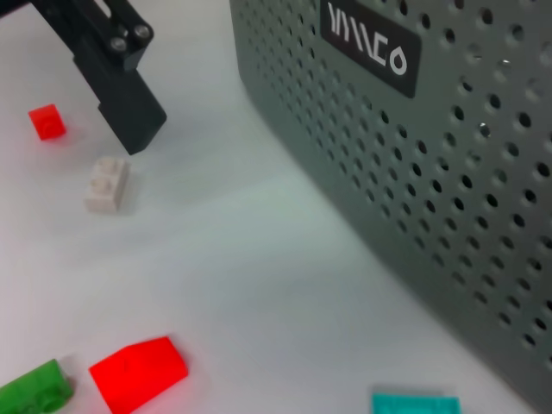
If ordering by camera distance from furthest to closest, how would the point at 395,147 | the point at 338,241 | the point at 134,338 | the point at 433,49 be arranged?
1. the point at 338,241
2. the point at 134,338
3. the point at 395,147
4. the point at 433,49

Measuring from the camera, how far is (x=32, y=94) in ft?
1.138

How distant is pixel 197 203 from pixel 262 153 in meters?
0.051

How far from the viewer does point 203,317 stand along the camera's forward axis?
230 millimetres

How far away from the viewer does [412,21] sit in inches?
6.16

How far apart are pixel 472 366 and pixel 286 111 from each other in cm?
14.7

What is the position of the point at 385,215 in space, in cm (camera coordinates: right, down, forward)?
(4.4, 0.2, 21.7)

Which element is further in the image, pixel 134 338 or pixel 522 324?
pixel 134 338

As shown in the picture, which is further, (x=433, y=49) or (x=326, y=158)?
(x=326, y=158)

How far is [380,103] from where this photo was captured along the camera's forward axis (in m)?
0.188

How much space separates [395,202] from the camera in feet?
0.676

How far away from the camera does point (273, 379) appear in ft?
0.689

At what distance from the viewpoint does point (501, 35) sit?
13.1cm

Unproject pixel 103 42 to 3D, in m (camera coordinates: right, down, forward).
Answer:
(-0.065, -0.061, 0.191)

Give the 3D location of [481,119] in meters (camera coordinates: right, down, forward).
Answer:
(0.057, -0.026, 0.149)

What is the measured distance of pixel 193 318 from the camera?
23.0cm

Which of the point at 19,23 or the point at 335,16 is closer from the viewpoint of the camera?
the point at 335,16

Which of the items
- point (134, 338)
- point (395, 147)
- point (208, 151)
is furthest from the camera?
point (208, 151)

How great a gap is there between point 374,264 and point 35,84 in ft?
0.853

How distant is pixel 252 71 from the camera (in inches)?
11.65

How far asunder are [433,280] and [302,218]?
0.081m

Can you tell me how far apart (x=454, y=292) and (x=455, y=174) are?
0.175 ft

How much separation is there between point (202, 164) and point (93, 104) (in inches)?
3.74
